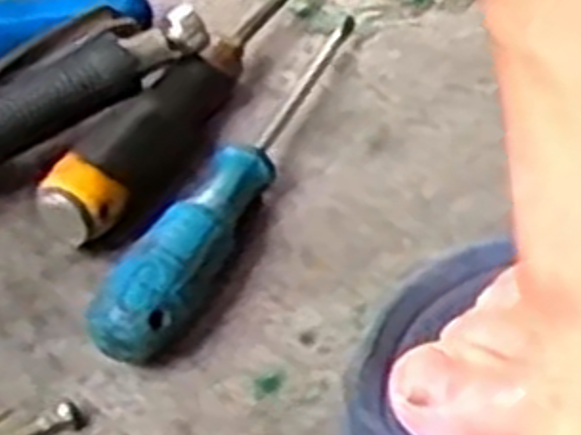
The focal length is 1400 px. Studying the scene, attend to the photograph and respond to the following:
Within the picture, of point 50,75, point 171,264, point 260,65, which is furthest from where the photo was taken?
point 260,65

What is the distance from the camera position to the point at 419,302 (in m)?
0.421

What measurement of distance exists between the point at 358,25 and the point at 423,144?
84 mm

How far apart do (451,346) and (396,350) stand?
2.3cm

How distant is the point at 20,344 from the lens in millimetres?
467

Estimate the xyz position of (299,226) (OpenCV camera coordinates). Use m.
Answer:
(0.003, 0.003, 0.493)

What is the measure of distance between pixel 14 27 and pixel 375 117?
15.9 cm

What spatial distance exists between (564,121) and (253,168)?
0.212 meters

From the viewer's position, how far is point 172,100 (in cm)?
51.2

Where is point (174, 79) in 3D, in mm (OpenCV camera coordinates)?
(-43, -52, 524)

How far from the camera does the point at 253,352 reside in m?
0.450

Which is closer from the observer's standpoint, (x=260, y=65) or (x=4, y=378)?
(x=4, y=378)

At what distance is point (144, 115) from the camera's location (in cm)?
50.1

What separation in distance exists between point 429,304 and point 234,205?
9.1cm

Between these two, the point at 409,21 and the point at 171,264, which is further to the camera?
the point at 409,21

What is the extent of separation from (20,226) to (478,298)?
179 millimetres

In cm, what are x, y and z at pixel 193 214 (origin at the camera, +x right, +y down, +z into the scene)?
(-3.1, -0.1, 46.4)

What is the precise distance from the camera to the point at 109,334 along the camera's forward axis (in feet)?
1.426

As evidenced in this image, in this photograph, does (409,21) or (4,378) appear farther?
(409,21)

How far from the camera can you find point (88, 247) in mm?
486

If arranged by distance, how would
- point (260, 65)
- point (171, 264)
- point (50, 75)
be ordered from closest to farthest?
point (171, 264) < point (50, 75) < point (260, 65)

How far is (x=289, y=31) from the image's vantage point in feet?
1.925

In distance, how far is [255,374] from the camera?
0.439 meters
